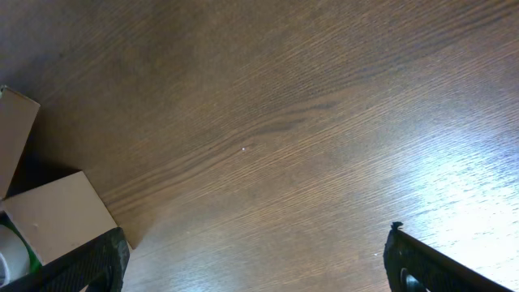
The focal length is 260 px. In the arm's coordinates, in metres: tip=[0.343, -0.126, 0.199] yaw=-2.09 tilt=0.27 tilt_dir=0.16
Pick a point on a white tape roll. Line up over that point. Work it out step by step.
White tape roll: at (15, 263)
Going straight down, the gripper lands at: (289, 136)
Offset right in the image ~ -0.334 m
Offset up in the image ~ -0.164 m
Image right, in the arm's axes = (cos(yaw), sin(yaw)) = (cos(-2.09), sin(-2.09)) = (-0.496, -0.868)
Image up, in the arm's axes = (-sin(yaw), cos(yaw)) = (0.868, -0.496)
Move = offset right * image right + offset up * image up = -0.334 * (-0.496, -0.868) + (-0.164) * (0.868, -0.496) = (0.023, 0.371) m
Target = tip + move = (0.343, -0.126) + (0.023, 0.371) = (0.366, 0.245) m
Length of the move = sqrt(0.023**2 + 0.371**2) = 0.372 m
Lined up before moving (within 0.02 m)? 0.372 >= 0.02, so no
